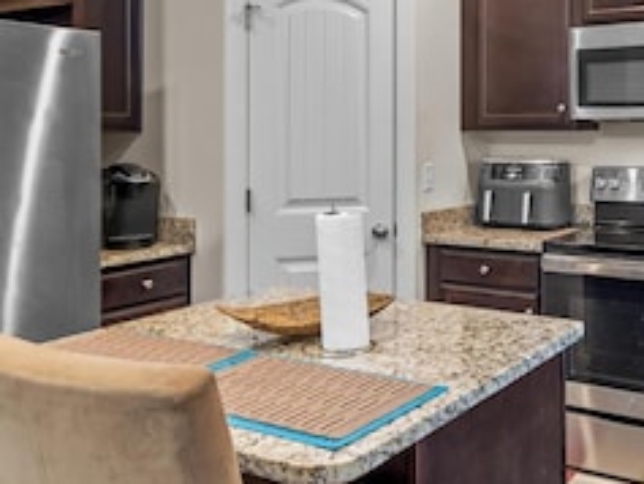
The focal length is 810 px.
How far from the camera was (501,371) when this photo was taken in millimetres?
1532

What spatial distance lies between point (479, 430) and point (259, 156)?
212 centimetres

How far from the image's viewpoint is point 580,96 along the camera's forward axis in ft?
11.5

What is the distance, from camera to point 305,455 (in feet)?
4.05

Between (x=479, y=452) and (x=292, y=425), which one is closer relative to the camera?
(x=292, y=425)

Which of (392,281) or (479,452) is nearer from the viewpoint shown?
(479,452)

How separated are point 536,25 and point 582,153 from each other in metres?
0.69

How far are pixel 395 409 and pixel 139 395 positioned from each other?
474mm

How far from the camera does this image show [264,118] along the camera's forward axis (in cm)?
355

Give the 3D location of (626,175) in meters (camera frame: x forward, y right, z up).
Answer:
(3.65, 1.44, 0.31)

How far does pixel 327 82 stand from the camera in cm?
362

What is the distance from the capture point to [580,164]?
3.89 m

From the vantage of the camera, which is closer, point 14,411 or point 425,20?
point 14,411

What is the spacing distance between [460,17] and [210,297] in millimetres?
1763

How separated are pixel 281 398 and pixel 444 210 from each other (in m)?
2.57

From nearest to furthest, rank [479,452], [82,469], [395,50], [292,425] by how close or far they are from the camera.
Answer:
[82,469] → [292,425] → [479,452] → [395,50]

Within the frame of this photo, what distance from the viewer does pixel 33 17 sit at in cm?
318

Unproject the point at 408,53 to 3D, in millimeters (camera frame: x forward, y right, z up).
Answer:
(3680, 408, 878)

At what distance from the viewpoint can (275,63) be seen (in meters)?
3.53

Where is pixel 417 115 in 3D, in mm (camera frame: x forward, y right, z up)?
(3724, 451, 591)

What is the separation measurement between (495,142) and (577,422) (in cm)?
154

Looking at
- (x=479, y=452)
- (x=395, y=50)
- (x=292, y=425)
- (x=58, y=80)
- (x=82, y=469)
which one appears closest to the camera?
(x=82, y=469)

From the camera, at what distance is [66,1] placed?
2954 mm
